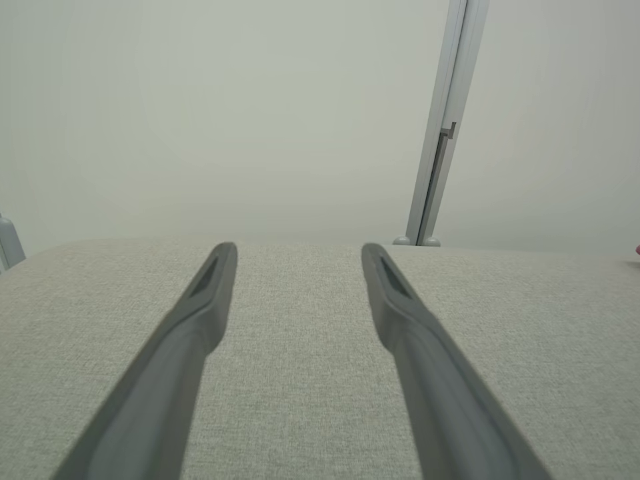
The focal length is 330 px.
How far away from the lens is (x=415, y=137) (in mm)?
673

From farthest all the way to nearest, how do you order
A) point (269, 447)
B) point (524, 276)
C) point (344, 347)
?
point (524, 276) > point (344, 347) > point (269, 447)

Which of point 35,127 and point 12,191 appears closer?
point 35,127

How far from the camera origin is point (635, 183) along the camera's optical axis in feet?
2.354

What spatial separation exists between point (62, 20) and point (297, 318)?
0.723 m

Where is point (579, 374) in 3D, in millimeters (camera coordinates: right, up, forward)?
(206, -107, 261)

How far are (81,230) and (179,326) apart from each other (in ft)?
2.955

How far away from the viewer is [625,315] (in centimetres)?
33.5

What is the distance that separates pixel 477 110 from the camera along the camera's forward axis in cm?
64.9

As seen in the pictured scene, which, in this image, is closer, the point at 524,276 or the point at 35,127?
the point at 524,276

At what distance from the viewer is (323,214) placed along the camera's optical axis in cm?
75.2

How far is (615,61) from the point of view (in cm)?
60.2

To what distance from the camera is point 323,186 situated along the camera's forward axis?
28.39 inches

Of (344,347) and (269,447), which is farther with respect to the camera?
(344,347)

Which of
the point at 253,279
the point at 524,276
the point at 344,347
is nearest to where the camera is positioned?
the point at 344,347

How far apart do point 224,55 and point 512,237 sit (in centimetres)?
74.9

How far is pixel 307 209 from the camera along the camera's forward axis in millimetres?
747

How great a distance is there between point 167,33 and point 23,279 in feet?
1.607

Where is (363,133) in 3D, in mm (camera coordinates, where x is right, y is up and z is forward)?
(88, 219, 669)

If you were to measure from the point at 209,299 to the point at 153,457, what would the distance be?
0.034 m

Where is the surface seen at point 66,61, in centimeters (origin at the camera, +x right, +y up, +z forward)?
(-50.1, 35.4, 59.8)

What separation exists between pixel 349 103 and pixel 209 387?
0.572 m

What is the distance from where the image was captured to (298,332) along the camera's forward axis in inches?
11.41
